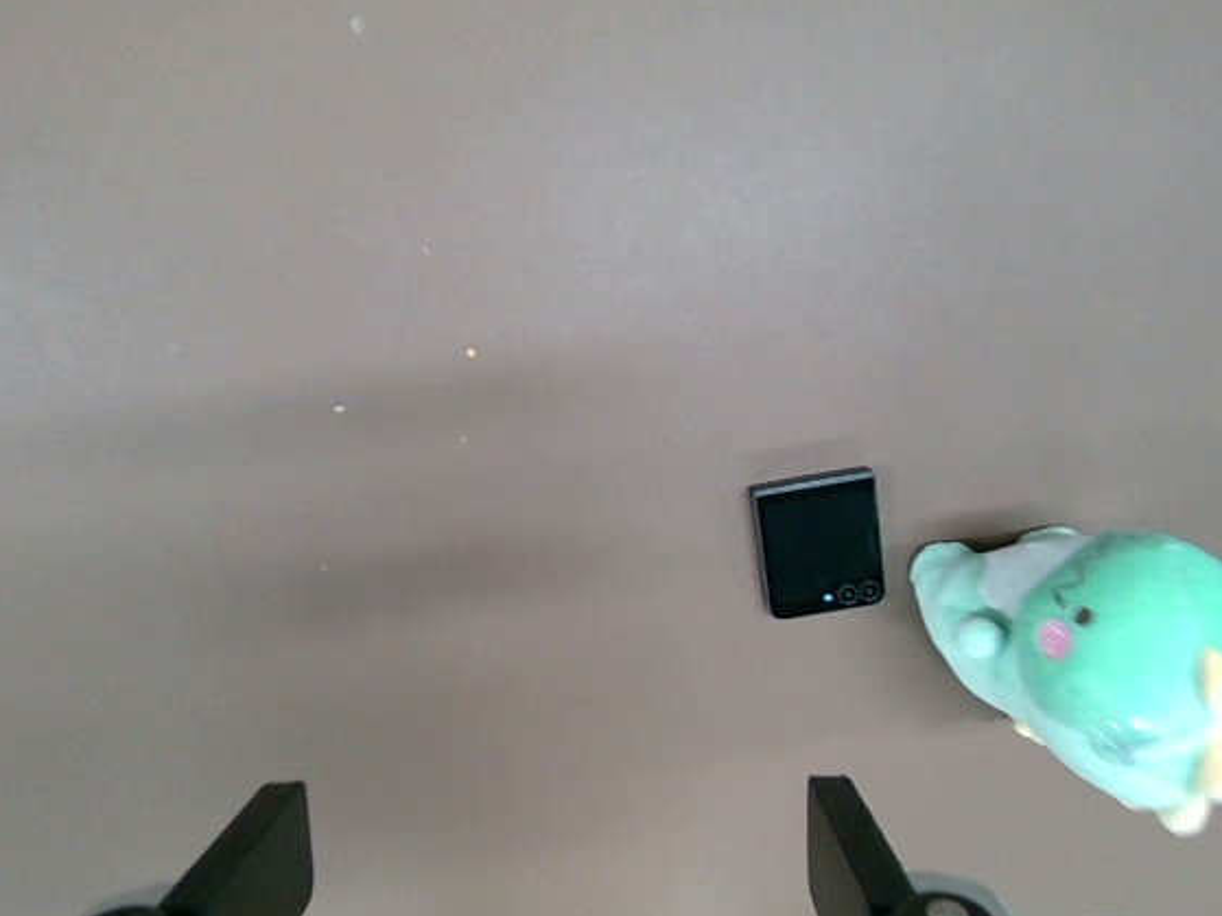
Is the black phone small enough across to fit a 20 centimetres opening? Reply YES or NO.
=> YES.
Looking at this photo, what's the depth of the black phone? I need it in centimeters. Roughly is fine. Tell me briefly.
=> Approximately 49 centimetres.
Give me the depth of the plush dinosaur. I need it in centimeters. Roughly is fine. Tell me briefly.
=> I'd estimate 35 centimetres.
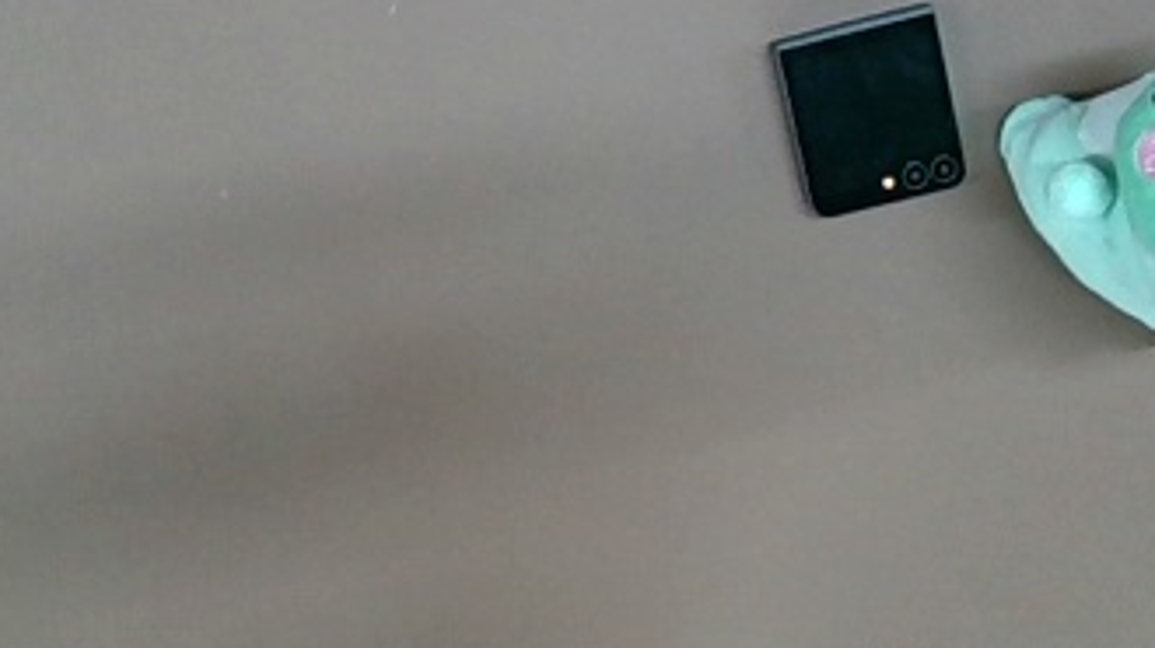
Looking at this photo, what's the depth of the black phone? I need it in centimeters. Roughly is fine. Tell me briefly.
=> Approximately 60 centimetres.
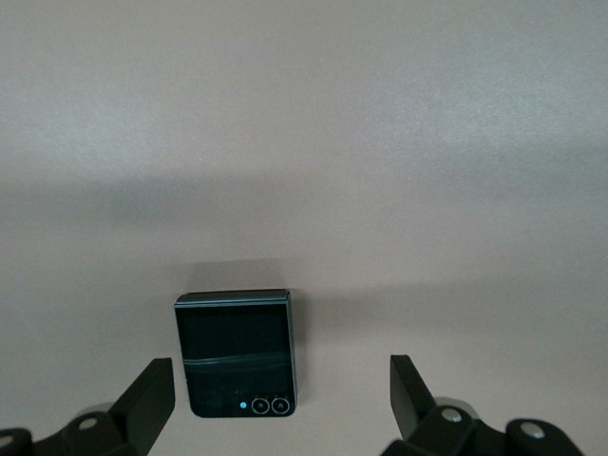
Looking at this photo, what's the depth of the black phone? I need it in centimeters. Roughly is fine. Tell me briefly.
=> Approximately 23 centimetres.
